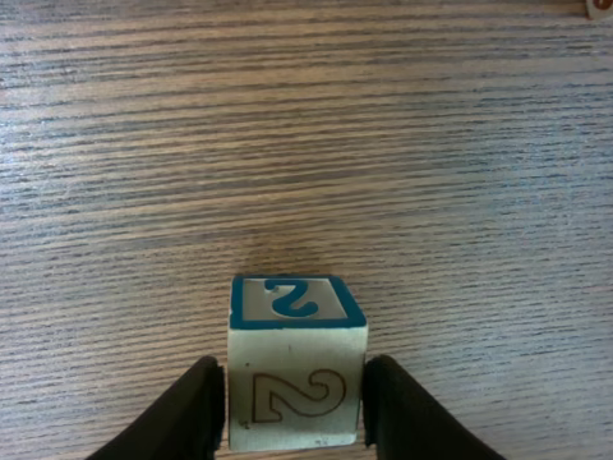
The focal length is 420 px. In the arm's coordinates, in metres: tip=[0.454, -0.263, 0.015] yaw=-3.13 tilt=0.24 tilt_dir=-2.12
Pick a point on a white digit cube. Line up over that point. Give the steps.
White digit cube: pixel (296, 331)
Going straight down, the gripper lands at: (296, 378)
Gap right in the picture ~ -0.001 m
Gap up in the picture ~ 0.015 m
Picture right, in the arm's axes = (cos(yaw), sin(yaw)) = (cos(-3.13), sin(-3.13)) = (-1.000, -0.012)
Picture up, in the arm's axes = (-sin(yaw), cos(yaw)) = (0.012, -1.000)
Move = gap right * picture right + gap up * picture up = -0.001 * (-1.000, -0.012) + 0.015 * (0.012, -1.000) = (0.001, -0.015) m
New position = tip + move = (0.454, -0.263) + (0.001, -0.015) = (0.455, -0.278) m
Length of the move = sqrt(0.001**2 + (-0.015)**2) = 0.015 m
Already lined up (within 0.02 m)? 0.015 < 0.02, so yes
